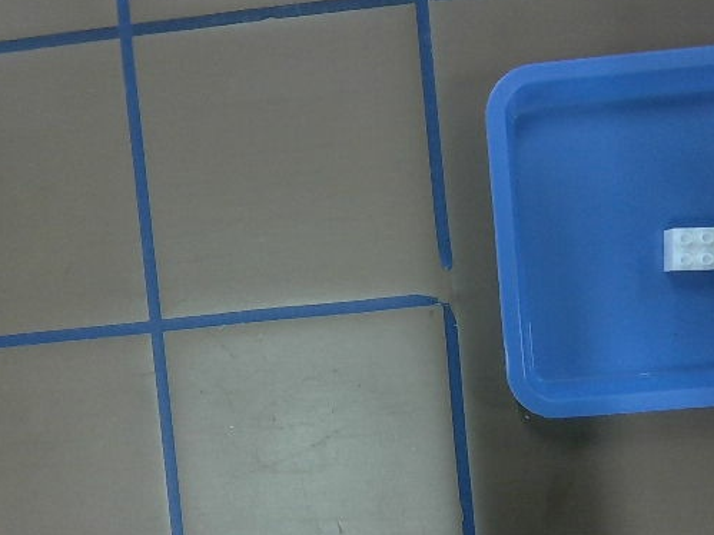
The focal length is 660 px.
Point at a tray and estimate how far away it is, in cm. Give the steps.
Position in the image: (641, 394)
Endpoints: (661, 52), (689, 407)
Size in the image = √((689 - 661)² + (407 - 52)²) = 356 px
True size ≈ 26.3 cm
Depth = focal length · true size / size in the image = 660 · 26.3 / 356 = 48.8 cm
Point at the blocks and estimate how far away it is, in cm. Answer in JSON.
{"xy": [710, 246], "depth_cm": 50.1}
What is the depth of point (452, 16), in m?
0.524
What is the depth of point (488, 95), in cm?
52.5
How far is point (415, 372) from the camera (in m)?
0.537
